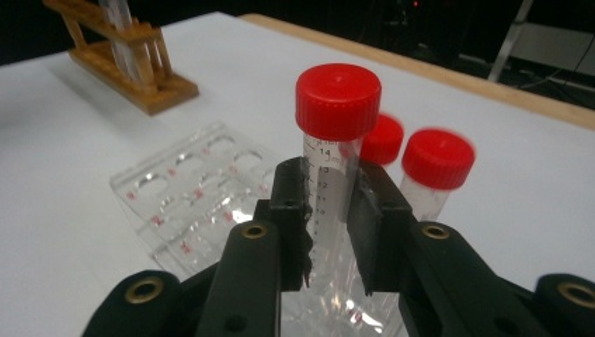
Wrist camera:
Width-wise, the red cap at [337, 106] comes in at 1.7 cm.
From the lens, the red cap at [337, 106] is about 5.8 cm away.
